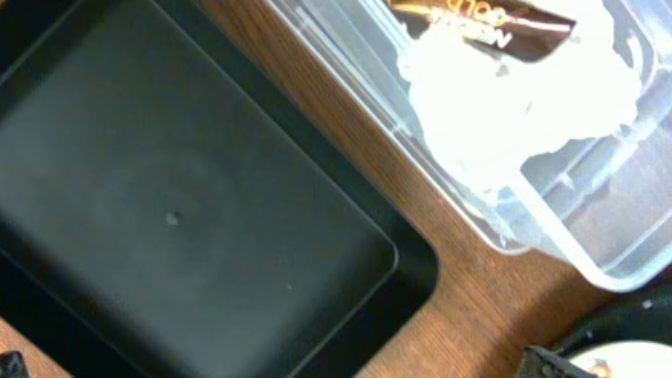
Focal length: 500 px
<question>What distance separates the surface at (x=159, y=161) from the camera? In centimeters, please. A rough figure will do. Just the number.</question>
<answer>29</answer>
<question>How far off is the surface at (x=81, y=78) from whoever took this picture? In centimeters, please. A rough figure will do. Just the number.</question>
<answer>27</answer>
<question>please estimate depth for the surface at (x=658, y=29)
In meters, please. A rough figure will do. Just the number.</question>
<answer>0.35</answer>
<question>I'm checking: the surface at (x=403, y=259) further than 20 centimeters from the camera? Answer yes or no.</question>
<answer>yes</answer>
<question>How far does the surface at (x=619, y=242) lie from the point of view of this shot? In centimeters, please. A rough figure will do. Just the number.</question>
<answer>27</answer>
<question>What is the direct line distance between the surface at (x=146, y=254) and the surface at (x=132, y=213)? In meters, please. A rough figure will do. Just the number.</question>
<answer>0.03</answer>
